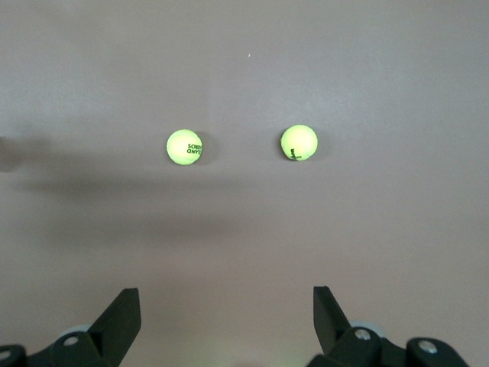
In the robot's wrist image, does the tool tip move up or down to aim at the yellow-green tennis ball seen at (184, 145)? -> up
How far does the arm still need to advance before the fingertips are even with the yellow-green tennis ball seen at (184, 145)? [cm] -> 39.2
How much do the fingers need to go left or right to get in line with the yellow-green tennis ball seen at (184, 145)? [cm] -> 9.9 to the left
